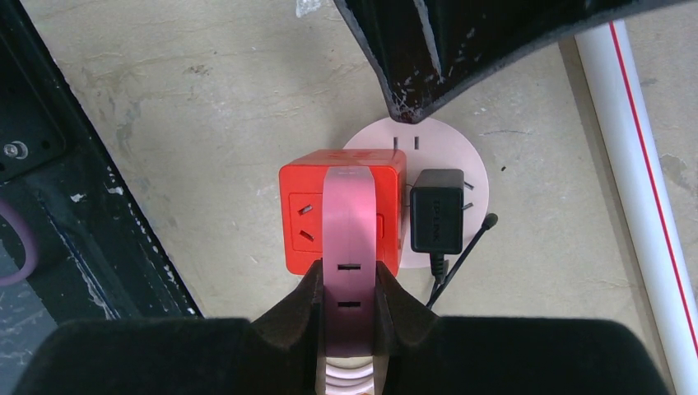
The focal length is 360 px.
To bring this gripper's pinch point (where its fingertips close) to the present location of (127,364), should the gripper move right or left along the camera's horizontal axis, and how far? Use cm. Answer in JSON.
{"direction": "left", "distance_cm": 1.9}

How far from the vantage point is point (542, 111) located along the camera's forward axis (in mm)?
244

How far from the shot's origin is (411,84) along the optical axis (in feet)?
0.420

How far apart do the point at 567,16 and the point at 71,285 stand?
14.19 inches

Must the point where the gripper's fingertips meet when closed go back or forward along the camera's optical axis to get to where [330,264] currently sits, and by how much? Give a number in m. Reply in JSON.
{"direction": "back", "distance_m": 0.039}

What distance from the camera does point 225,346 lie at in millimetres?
33

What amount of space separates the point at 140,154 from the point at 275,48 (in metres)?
0.128

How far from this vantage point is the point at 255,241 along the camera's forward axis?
0.276 meters

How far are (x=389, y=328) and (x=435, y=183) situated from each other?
0.392 ft

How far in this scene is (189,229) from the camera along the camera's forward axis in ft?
0.906

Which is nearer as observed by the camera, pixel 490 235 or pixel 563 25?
pixel 563 25

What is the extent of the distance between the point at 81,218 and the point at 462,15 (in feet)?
1.001

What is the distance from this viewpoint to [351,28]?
0.366 ft

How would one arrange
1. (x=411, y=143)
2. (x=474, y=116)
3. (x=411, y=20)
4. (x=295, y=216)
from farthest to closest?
(x=474, y=116)
(x=411, y=143)
(x=295, y=216)
(x=411, y=20)

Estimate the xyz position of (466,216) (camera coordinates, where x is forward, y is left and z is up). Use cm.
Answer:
(23.4, -7.2, -0.9)

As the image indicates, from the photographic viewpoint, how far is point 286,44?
24.1 centimetres

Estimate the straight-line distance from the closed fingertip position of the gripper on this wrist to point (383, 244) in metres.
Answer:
0.031

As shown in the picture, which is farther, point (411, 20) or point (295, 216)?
point (295, 216)

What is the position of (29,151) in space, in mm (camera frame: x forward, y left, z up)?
(256, 236, 37)

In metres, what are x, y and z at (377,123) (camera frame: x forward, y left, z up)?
(0.223, -0.013, 0.049)

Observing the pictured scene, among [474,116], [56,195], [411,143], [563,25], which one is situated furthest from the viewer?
[56,195]

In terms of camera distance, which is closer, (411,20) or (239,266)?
(411,20)

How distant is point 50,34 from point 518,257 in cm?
37.2

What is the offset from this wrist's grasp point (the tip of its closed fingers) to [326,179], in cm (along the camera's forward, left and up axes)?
(-3.4, 0.7, 3.3)

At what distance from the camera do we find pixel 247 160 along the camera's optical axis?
0.261 meters

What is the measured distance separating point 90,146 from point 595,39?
0.348 m

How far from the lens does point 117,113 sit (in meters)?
0.257
